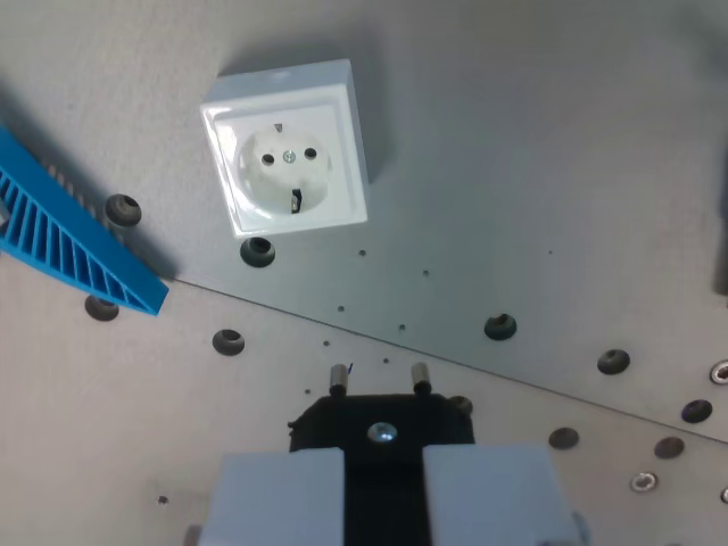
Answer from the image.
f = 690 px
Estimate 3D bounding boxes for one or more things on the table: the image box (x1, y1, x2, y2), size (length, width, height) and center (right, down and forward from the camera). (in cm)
white power socket: [200, 60, 369, 238], [6.2, 6.1, 5.2], [-3.1, -5.7, 31.1] cm

